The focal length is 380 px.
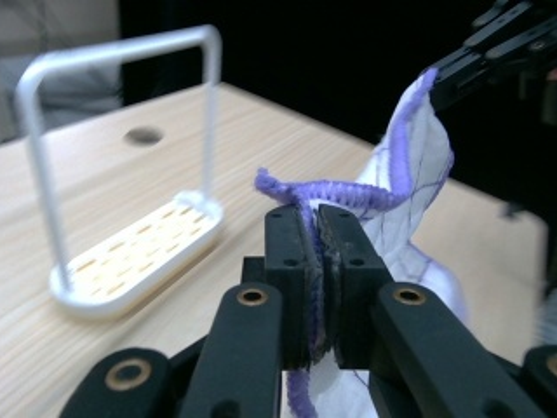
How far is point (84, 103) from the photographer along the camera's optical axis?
1900mm

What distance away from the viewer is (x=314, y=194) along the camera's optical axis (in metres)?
0.132

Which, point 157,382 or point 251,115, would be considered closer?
point 157,382

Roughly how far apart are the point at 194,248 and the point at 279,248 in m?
0.275

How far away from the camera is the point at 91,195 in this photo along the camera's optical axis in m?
0.406

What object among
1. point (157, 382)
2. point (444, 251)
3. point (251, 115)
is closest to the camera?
point (157, 382)

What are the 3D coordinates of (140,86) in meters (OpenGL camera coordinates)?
(-0.552, 0.490, -1.502)

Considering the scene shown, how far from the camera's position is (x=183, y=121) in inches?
22.85

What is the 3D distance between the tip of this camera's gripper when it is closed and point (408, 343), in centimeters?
5.8

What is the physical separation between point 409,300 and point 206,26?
1.431 metres

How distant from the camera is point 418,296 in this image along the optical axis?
71mm

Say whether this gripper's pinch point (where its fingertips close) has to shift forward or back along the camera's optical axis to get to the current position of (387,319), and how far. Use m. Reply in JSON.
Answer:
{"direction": "back", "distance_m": 0.048}

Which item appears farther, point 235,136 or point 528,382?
point 235,136

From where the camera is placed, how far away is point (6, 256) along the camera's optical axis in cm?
32.3

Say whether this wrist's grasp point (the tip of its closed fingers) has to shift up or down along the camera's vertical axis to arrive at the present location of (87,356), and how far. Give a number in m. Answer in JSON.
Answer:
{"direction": "down", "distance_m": 0.098}

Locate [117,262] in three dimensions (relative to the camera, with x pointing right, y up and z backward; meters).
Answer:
(-0.140, -0.046, -0.327)

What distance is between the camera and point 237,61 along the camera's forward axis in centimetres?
131.4

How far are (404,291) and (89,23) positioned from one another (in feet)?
6.316

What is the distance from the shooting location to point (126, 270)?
321mm

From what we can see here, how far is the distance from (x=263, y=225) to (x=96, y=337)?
7.77 inches

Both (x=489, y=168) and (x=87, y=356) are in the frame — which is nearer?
(x=87, y=356)

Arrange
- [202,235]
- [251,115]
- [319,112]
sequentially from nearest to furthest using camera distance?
[202,235], [251,115], [319,112]

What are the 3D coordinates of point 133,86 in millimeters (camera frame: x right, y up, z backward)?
(-575, 485, -1487)

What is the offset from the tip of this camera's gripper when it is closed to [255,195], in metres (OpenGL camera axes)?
(-0.038, 0.023, -0.346)

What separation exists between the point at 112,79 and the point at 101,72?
6.8 centimetres

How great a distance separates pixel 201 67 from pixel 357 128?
2.420ft

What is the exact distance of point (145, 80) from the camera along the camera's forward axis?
4.919ft
